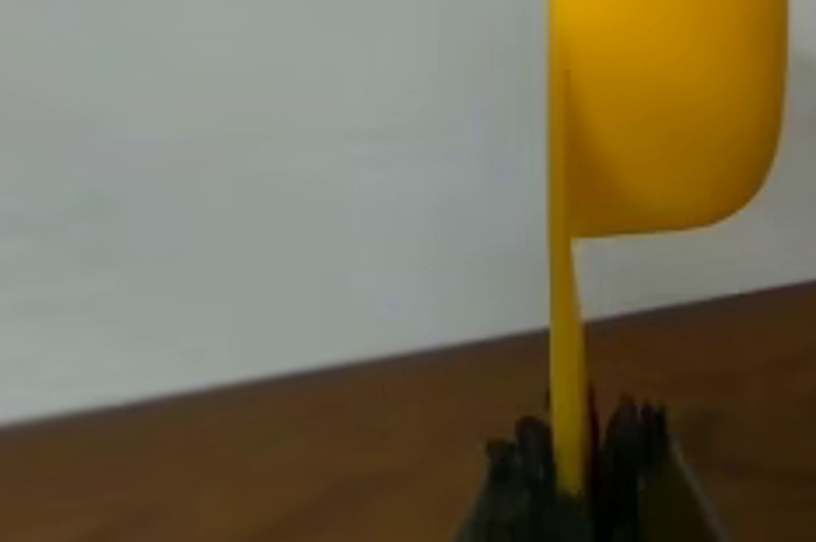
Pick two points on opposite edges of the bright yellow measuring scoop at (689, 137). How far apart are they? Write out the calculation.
Real size ≈ 2.3 cm
Edge pixels: (552, 136), (776, 138)
Apparent size = √((776 − 552)² + (138 − 136)²) = 224 px
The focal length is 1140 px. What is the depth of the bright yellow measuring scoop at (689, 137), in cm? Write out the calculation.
Distance = focal length × real size / apparent size = 1140 × 2.3 / 224 = 11.7 cm
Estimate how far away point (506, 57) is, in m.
0.481
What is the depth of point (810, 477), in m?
0.534
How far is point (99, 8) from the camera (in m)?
0.435
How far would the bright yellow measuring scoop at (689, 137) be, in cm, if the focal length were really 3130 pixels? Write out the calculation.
Distance = focal length × real size / apparent size = 3130 × 2.3 / 224 = 32.1 cm
